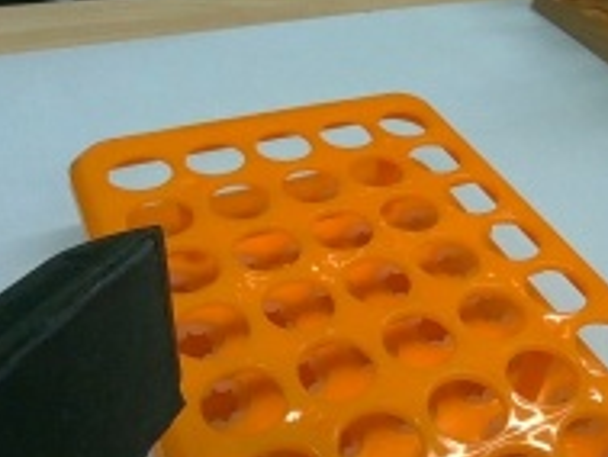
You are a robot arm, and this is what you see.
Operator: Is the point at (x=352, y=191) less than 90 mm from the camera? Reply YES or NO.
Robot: NO
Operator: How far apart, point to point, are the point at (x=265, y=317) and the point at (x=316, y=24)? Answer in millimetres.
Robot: approx. 274 mm
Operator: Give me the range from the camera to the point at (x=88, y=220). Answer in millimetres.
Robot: approx. 208 mm
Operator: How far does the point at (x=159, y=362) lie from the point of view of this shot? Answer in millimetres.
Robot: approx. 89 mm
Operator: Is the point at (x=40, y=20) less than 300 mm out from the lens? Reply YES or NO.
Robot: NO
